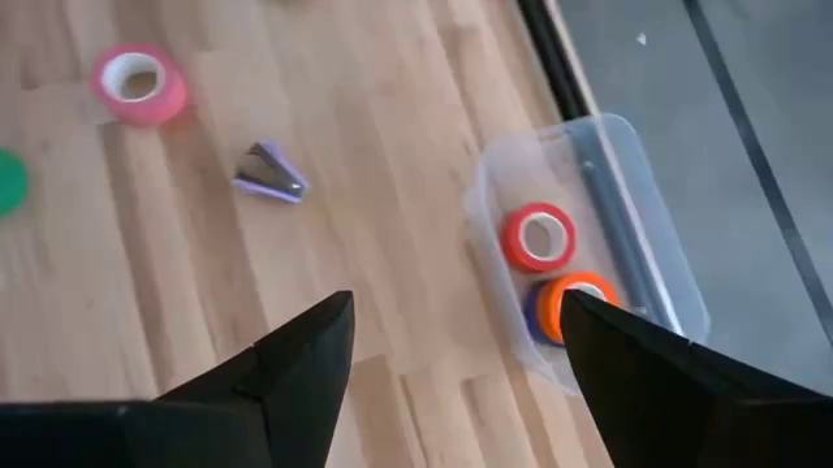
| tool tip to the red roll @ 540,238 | 288 millimetres |
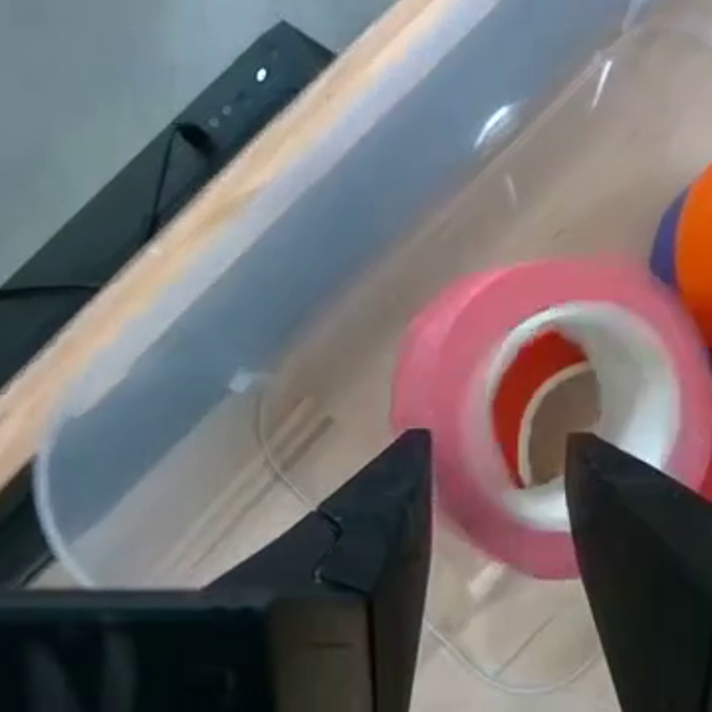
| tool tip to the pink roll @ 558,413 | 64 millimetres |
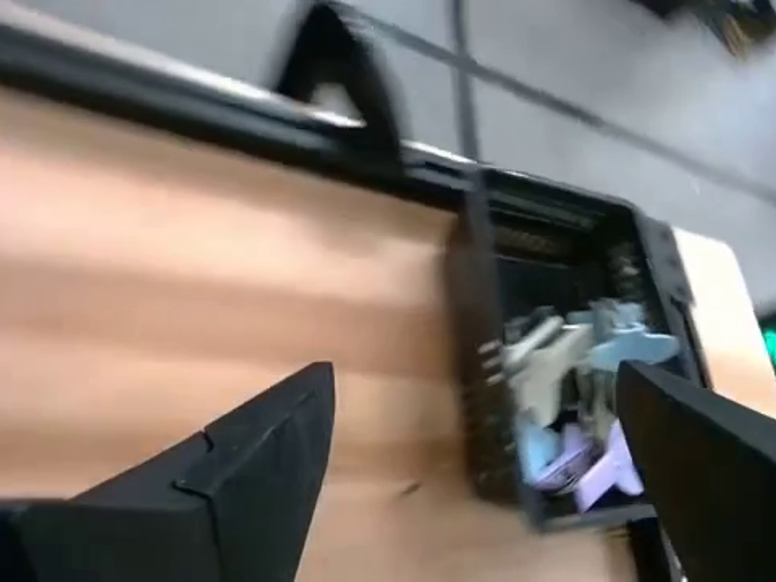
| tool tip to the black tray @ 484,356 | 112 millimetres |
